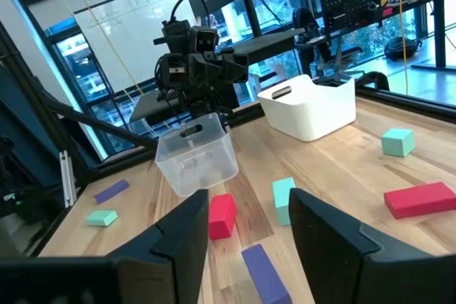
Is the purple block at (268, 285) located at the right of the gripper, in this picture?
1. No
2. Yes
2
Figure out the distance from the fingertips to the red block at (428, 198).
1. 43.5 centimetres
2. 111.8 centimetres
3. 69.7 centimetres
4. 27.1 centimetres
4
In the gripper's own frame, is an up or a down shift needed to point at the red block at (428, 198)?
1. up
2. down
2
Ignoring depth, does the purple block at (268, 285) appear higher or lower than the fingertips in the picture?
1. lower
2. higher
1
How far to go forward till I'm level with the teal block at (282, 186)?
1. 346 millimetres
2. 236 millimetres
2
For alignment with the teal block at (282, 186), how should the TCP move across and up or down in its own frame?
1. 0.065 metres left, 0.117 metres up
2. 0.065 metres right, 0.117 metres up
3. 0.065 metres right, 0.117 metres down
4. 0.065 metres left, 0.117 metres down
3
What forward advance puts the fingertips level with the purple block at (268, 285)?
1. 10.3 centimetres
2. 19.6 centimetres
1
